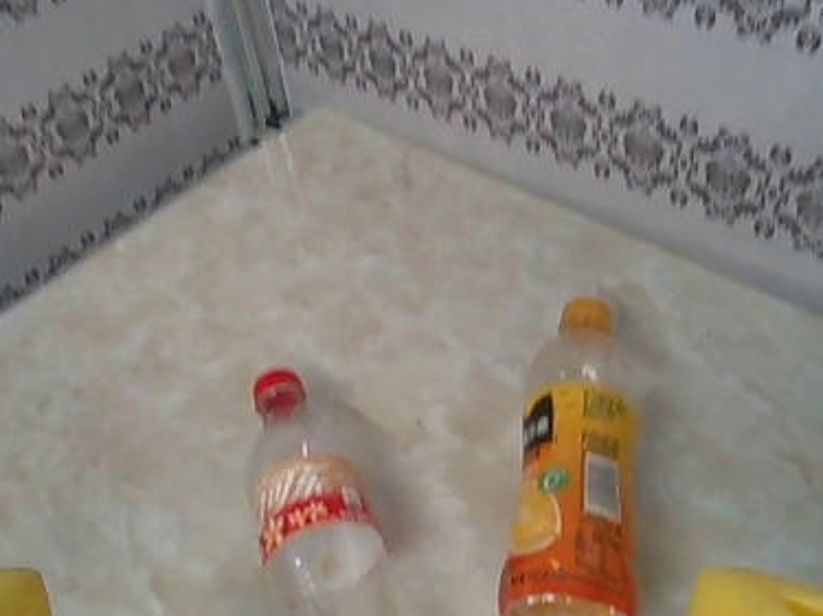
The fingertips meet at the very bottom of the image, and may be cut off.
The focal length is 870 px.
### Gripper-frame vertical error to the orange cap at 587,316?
Down: 170 millimetres.

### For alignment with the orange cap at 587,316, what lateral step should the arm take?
Right: 134 millimetres.

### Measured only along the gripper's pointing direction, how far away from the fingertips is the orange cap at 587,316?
390 millimetres.

